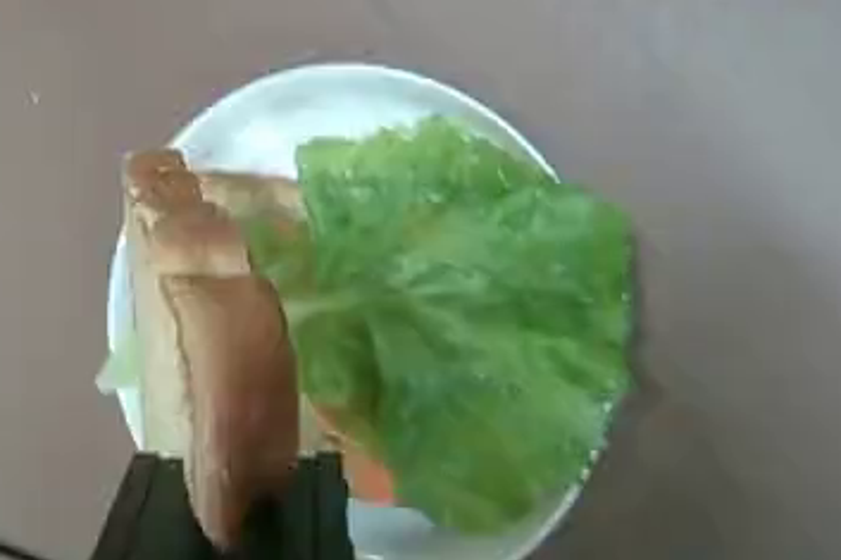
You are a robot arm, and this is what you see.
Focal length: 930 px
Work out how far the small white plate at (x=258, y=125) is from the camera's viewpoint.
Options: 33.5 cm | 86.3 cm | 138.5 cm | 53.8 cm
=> 33.5 cm
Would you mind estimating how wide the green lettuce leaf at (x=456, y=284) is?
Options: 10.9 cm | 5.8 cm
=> 10.9 cm
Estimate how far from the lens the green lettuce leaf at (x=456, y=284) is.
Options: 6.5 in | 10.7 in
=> 10.7 in
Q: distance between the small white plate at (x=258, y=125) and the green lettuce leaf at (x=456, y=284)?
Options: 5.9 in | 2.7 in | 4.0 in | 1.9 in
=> 4.0 in
